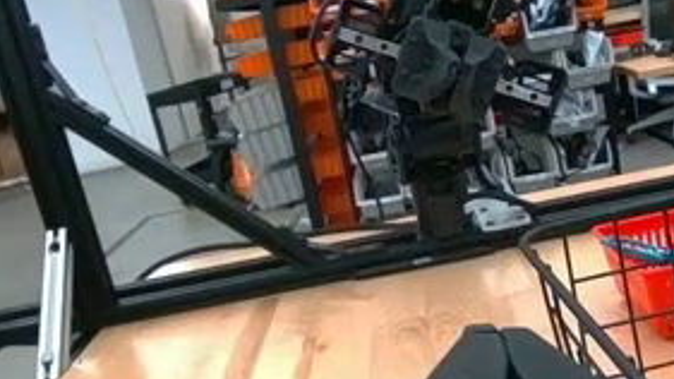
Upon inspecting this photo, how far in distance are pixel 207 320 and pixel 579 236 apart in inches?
14.41

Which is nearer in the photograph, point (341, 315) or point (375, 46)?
point (375, 46)

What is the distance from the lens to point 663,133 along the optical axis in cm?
404.5

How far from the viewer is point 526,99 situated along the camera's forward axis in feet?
1.988

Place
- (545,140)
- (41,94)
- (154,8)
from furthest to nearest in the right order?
(154,8)
(545,140)
(41,94)

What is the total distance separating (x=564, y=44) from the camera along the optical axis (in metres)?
2.248

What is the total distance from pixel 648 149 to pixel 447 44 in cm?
357.9

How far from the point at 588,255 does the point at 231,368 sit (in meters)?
0.327

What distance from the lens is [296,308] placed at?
2.379 feet

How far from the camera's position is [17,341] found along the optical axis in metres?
0.806

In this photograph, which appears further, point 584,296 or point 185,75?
point 185,75

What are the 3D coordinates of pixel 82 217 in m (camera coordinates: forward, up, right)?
(0.785, -0.028, -0.243)

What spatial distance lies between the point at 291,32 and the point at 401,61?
2.183m

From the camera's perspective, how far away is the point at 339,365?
589 mm

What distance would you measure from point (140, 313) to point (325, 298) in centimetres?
19.4

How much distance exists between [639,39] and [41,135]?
250.8 cm

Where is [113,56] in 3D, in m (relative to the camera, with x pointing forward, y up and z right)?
(5.492, 0.890, -1.481)

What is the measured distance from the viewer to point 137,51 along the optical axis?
5.477 meters

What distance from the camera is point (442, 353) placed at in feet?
1.854

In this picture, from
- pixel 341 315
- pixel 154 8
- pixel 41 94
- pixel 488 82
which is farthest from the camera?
pixel 154 8

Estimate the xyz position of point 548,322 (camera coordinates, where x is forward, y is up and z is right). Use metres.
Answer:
(0.573, -0.101, 0.160)

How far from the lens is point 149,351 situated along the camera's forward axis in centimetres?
71.0
